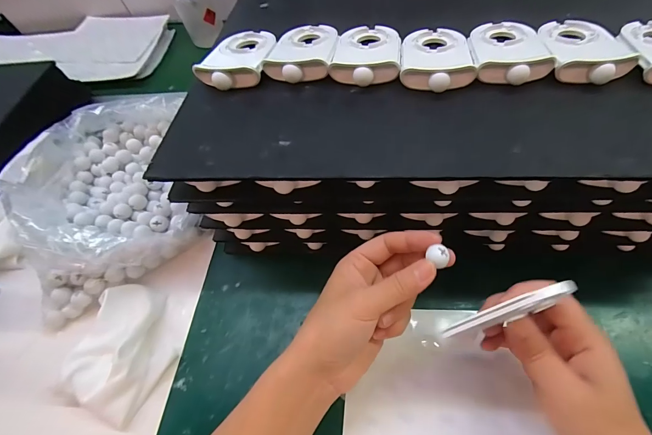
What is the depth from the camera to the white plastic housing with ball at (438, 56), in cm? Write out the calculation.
Edge pixels: (399, 74), (477, 74)
Real size across the line of sight: about 6.5 cm
Size in pixels = 477 - 399 = 78 px
Focal length: about 340 px
Depth = focal length * real size / size in pixels = 340 * 6.5 / 78 = 28.3 cm
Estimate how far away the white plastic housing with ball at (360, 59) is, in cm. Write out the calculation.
Edge pixels: (330, 63), (400, 63)
Real size across the line of sight: about 6.1 cm
Size in pixels = 400 - 330 = 70 px
Depth = focal length * real size / size in pixels = 340 * 6.1 / 70 = 29.6 cm
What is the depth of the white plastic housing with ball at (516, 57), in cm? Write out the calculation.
Edge pixels: (473, 57), (554, 57)
Real size across the line of sight: about 6.7 cm
Size in pixels = 554 - 473 = 81 px
Depth = focal length * real size / size in pixels = 340 * 6.7 / 81 = 28.1 cm
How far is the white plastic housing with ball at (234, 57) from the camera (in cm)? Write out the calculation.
Edge pixels: (212, 86), (273, 34)
Real size across the line of sight: about 7.3 cm
Size in pixels = sqrt((273 - 212)^2 + (86 - 34)^2) = 80 px
Depth = focal length * real size / size in pixels = 340 * 7.3 / 80 = 31.0 cm
